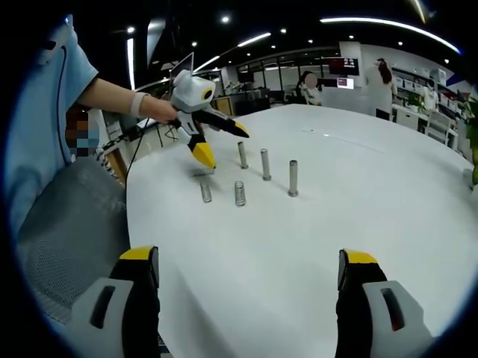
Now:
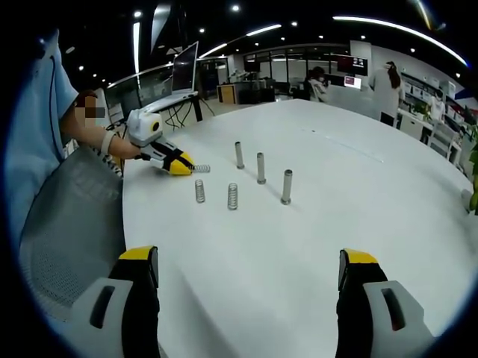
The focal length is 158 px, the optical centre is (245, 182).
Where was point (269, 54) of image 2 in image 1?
[262, 64]
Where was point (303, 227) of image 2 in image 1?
[314, 216]
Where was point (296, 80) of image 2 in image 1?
[289, 87]
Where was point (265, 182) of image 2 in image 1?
[270, 178]
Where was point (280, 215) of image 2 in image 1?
[287, 208]
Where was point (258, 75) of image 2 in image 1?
[253, 85]
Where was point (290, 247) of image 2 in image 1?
[303, 236]
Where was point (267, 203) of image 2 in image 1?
[274, 197]
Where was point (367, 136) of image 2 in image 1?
[365, 131]
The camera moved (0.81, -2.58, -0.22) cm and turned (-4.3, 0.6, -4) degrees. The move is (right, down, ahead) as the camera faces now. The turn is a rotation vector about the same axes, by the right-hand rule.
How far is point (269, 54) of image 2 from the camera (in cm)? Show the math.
Match in image 1: (262, 64)
Lens distortion: too large to triangulate
Depth ≈ 415.1 cm
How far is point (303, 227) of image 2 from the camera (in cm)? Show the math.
Match in image 1: (314, 216)
Lens distortion: too large to triangulate
Depth ≈ 20.4 cm
